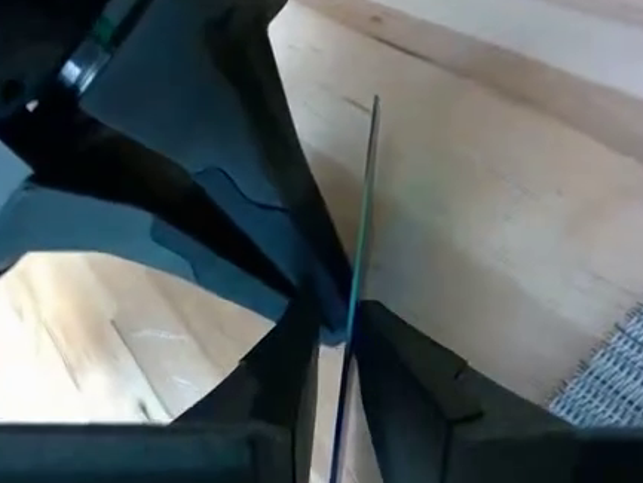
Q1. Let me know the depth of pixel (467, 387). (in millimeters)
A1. Pixel (467, 387) sits about 68 millimeters away.

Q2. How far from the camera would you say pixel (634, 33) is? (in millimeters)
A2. 93 millimeters from the camera.

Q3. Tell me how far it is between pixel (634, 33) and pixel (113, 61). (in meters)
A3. About 0.094 meters, straight-line.

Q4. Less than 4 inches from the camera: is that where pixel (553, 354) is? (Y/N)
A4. Y

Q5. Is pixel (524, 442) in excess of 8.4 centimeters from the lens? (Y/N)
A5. N

